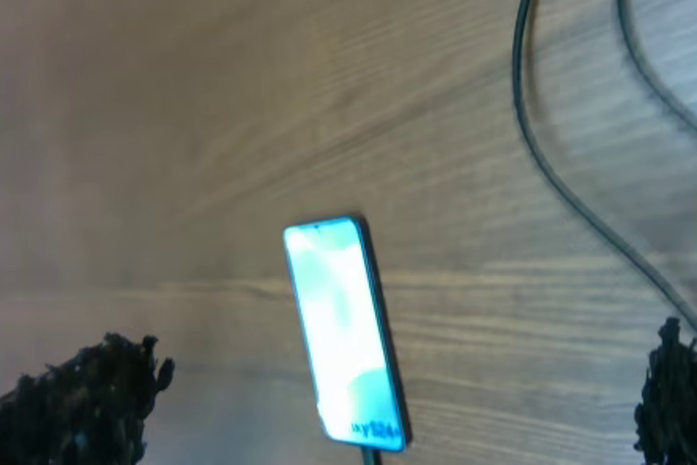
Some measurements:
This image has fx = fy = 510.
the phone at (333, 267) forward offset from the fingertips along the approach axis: 0.22m
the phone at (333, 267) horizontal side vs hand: left
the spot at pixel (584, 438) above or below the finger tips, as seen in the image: below
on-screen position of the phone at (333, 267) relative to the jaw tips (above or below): above
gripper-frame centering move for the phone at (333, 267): 0.05m to the left, then 0.13m down
